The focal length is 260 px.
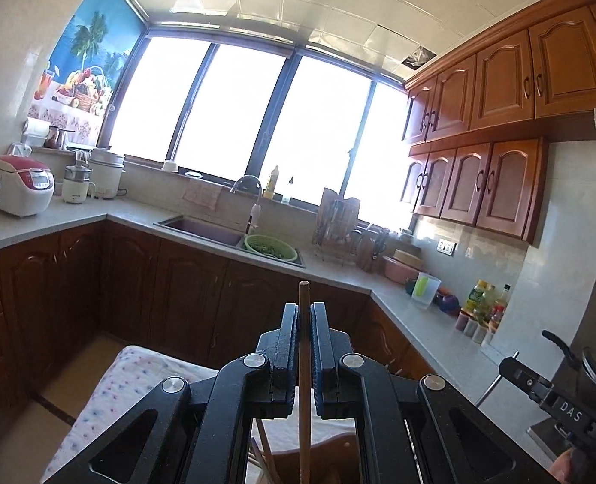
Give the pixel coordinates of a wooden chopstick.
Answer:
[304, 391]

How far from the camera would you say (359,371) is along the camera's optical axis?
0.235ft

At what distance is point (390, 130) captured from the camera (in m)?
1.911

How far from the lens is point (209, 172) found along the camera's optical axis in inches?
73.12

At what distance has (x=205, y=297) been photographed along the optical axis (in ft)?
4.065

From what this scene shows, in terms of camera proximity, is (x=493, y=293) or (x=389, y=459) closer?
(x=389, y=459)

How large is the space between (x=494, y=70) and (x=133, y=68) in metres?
2.529

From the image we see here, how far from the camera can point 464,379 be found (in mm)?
578

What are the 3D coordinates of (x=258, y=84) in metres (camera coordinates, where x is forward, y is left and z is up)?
(1.769, 0.310, 1.212)

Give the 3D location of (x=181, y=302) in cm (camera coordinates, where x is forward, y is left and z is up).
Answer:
(123.2, 59.4, -30.4)

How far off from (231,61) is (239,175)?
3.179 feet

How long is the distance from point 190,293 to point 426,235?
167.5 cm

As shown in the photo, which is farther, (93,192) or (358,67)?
(358,67)

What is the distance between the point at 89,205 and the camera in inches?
43.79

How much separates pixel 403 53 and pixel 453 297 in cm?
158.4

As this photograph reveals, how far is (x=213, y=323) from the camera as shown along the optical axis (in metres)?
1.270

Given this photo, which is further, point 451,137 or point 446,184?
point 446,184

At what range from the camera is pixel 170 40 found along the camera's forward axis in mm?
1575
